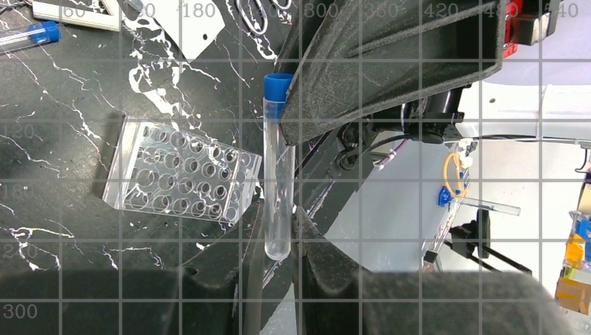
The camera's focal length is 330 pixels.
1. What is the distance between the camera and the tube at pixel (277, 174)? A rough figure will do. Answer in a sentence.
Its depth is about 130 mm.
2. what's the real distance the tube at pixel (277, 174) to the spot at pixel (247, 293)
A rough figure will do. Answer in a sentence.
It's about 62 mm.
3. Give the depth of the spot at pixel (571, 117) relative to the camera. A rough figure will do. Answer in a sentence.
The camera is 358 mm from the spot at pixel (571, 117).
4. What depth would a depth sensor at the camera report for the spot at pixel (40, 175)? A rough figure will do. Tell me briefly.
233 mm.
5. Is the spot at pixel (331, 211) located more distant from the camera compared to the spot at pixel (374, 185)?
no
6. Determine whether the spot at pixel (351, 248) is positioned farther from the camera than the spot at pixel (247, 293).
yes
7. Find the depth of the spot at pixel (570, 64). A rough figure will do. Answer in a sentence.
It's roughly 601 mm from the lens.
